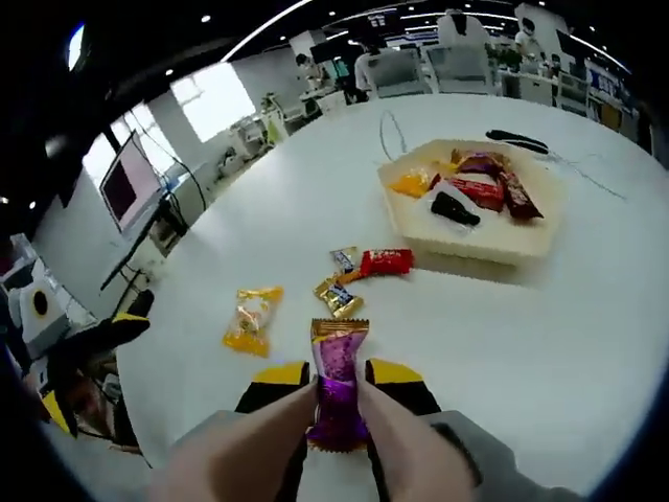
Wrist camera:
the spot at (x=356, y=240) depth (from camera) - 226mm
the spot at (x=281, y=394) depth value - 73mm
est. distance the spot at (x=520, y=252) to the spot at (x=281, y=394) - 162mm
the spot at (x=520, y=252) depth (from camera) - 113mm
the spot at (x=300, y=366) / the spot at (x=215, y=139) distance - 5292mm
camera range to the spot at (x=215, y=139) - 3800mm
